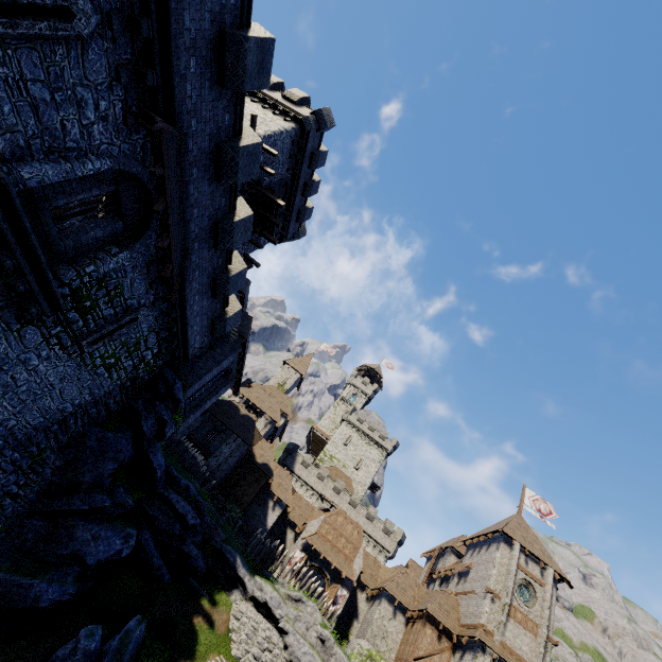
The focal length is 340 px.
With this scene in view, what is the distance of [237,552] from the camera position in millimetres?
23032

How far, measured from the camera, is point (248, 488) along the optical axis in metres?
31.4

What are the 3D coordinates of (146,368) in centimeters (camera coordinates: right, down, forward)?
(-888, 181, 1646)

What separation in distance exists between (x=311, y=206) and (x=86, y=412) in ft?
78.0

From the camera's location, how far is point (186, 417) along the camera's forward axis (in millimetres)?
23189

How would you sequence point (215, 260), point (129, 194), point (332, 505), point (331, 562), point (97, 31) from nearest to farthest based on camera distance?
point (97, 31)
point (129, 194)
point (215, 260)
point (331, 562)
point (332, 505)

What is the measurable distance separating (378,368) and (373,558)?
4474 centimetres

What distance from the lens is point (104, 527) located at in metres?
15.9

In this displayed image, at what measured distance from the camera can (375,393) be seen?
73276 mm

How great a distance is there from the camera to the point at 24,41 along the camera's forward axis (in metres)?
6.61

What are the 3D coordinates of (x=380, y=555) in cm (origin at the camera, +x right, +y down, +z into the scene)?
(684, 3117, 4723)

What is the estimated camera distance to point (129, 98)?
873cm

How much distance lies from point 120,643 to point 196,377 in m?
12.2

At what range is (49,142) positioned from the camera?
7896 mm

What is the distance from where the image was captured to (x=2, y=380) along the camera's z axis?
1054 centimetres

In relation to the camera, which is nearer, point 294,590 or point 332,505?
point 294,590

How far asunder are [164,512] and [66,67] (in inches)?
791

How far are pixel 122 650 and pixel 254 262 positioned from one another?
2328 centimetres

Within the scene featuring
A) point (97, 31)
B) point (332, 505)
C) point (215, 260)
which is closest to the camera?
point (97, 31)

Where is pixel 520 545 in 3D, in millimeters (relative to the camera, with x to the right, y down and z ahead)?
(17824, 20220, 31877)

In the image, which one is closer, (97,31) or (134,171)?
(97,31)

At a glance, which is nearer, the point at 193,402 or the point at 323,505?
the point at 193,402

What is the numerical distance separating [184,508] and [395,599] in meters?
24.0
